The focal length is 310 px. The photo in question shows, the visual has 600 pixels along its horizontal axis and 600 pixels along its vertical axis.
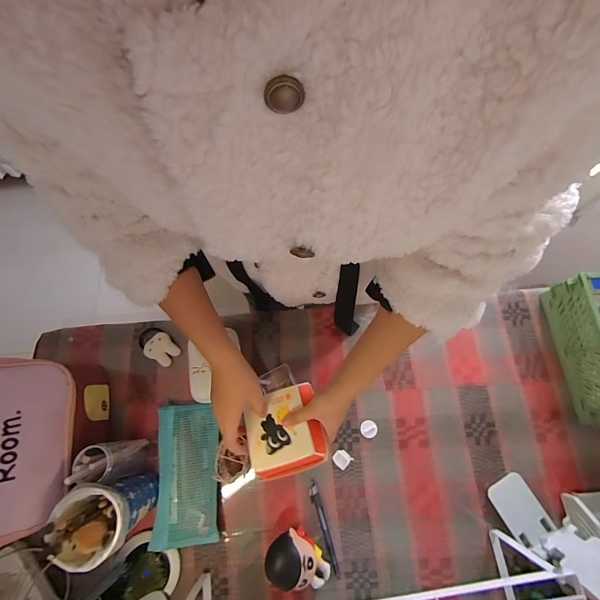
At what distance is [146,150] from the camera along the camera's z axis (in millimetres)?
191

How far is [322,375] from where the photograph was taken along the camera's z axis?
566mm

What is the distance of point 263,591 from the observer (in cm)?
47.8

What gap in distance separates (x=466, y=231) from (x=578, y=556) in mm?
475

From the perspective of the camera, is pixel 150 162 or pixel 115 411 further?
pixel 115 411

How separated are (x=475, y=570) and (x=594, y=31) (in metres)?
0.660

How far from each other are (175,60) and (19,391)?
47.4 centimetres

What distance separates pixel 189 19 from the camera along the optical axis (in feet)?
0.471

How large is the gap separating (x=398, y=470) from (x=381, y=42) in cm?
57.7

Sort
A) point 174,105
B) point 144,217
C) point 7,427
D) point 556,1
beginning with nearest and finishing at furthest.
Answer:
point 556,1 → point 174,105 → point 144,217 → point 7,427

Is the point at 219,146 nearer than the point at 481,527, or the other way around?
the point at 219,146

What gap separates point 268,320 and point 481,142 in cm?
49.2

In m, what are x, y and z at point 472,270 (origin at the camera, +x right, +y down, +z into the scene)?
(0.157, -0.027, 0.281)

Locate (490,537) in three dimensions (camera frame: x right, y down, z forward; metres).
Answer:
(0.306, 0.382, 0.497)

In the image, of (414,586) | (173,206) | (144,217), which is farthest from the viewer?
(414,586)

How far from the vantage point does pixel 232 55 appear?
145 millimetres

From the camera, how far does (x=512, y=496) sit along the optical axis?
510mm

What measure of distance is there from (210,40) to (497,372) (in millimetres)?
645

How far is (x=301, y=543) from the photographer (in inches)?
17.53

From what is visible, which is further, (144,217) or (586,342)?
(586,342)

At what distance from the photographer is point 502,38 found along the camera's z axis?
0.136m

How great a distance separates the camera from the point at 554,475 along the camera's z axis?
0.527m

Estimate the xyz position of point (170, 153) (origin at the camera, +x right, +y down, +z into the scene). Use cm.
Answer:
(-7.8, -8.8, 18.6)
